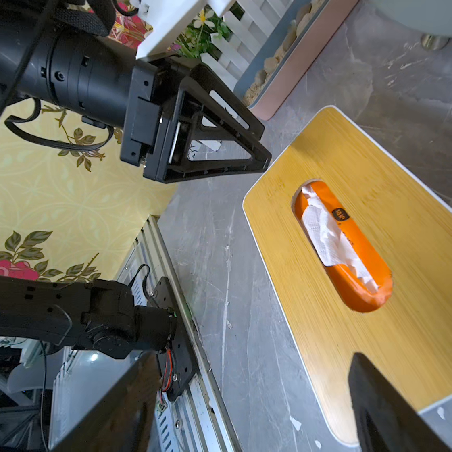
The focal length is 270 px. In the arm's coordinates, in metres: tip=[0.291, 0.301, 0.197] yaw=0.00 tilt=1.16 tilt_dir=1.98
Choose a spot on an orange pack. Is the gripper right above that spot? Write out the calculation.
Orange pack: pixel (362, 299)
Going straight down, the gripper lands at: (363, 374)
Error right in the image ≈ 0.006 m
Error up in the image ≈ 0.039 m
Image right, in the arm's axes = (cos(yaw), sin(yaw)) = (cos(0.00), sin(0.00)) = (1.000, 0.000)
Image up, in the arm's axes = (-sin(yaw), cos(yaw)) = (0.000, 1.000)
Move = error right * image right + error up * image up = 0.006 * (1.000, 0.000) + 0.039 * (0.000, 1.000) = (0.006, 0.039) m
Target = tip + move = (0.291, 0.301) + (0.006, 0.039) = (0.297, 0.340) m
Distance to move = sqrt(0.006^2 + 0.039^2) = 0.039 m
Lined up (within 0.02 m)? 0.039 >= 0.02, so no
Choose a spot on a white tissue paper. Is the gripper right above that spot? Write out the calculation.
White tissue paper: pixel (332, 246)
Going straight down, the gripper lands at: (363, 374)
Error right in the image ≈ -0.006 m
Error up in the image ≈ 0.075 m
Image right, in the arm's axes = (cos(yaw), sin(yaw)) = (cos(0.00), sin(0.00)) = (1.000, 0.000)
Image up, in the arm's axes = (-sin(yaw), cos(yaw)) = (0.000, 1.000)
Move = error right * image right + error up * image up = -0.006 * (1.000, 0.000) + 0.075 * (0.000, 1.000) = (-0.006, 0.075) m
Target = tip + move = (0.291, 0.301) + (-0.006, 0.075) = (0.285, 0.376) m
Distance to move = sqrt((-0.006)^2 + 0.075^2) = 0.075 m
Lined up (within 0.02 m)? 0.075 >= 0.02, so no
